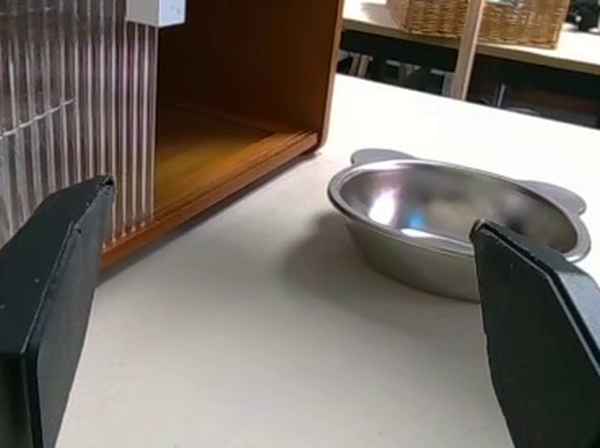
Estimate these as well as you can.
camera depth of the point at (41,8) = 9.6 inches.
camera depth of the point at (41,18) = 9.6 inches.
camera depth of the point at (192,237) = 15.0 inches.
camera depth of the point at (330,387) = 11.3 inches.
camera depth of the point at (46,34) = 9.8 inches.
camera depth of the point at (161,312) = 12.3 inches.
